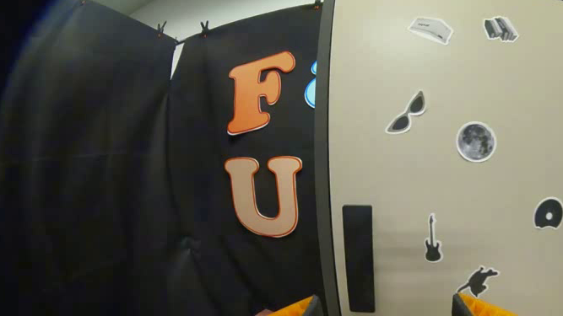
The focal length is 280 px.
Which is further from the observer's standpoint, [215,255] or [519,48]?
[215,255]

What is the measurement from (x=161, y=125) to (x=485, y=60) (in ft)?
3.759

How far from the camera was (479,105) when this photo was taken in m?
0.233

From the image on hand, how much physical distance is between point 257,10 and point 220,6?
0.290m

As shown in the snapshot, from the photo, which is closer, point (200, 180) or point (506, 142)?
point (506, 142)

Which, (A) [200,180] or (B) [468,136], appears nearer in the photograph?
(B) [468,136]

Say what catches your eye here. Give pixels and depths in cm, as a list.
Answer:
- smooth beige rectangular cabinet door [468, 191]: 23.5 cm

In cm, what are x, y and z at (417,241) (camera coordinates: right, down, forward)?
(14.2, 10.4, 25.8)

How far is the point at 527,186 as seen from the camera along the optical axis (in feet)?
0.670

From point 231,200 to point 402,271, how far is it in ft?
2.757

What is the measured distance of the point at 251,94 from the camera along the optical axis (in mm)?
1013

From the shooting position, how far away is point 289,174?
0.907 m

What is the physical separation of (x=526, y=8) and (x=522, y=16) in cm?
2.3

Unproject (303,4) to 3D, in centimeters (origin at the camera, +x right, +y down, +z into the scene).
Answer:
(1.6, -71.3, 97.7)

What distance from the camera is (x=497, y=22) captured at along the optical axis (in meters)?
0.221

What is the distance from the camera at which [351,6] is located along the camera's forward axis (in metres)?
0.305

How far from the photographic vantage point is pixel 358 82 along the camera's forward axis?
11.58 inches

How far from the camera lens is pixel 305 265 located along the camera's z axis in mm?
884
